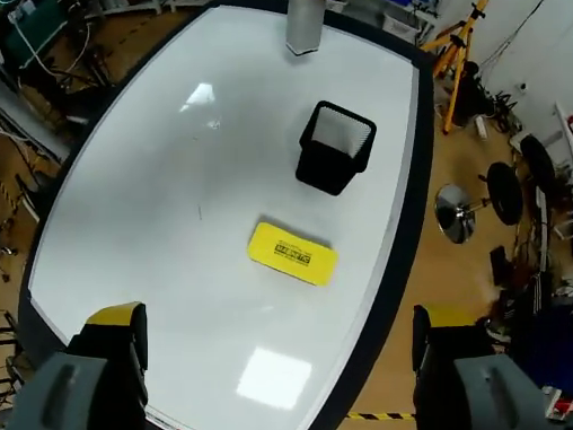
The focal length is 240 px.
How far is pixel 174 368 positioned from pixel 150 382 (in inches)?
2.26

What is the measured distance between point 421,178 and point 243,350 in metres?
0.391

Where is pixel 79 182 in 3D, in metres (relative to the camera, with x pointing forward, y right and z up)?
(0.318, -0.388, 0.057)

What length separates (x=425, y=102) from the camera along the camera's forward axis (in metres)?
0.413

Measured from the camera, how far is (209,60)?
0.399m

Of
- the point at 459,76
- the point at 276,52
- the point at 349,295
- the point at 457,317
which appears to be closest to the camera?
the point at 457,317

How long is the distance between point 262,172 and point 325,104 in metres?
0.136

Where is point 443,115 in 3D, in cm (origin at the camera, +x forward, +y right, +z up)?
(129.2, 110.9, 67.8)

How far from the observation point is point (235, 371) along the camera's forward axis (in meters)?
0.273

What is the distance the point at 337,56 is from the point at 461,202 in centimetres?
127.2

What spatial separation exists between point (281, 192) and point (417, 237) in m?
0.230

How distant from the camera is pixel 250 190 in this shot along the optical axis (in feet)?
1.105

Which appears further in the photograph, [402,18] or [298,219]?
[402,18]

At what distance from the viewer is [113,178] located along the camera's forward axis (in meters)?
0.325

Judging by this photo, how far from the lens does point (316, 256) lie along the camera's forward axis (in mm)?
294

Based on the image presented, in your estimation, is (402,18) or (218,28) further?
(402,18)

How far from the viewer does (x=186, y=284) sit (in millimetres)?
298

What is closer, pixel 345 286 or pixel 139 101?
pixel 345 286

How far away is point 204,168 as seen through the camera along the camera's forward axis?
1.116 ft

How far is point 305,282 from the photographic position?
311mm

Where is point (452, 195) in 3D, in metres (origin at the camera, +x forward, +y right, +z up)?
(1.196, 1.020, 0.106)

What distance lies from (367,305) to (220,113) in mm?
380

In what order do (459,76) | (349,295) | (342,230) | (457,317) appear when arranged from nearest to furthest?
(457,317) → (349,295) → (342,230) → (459,76)
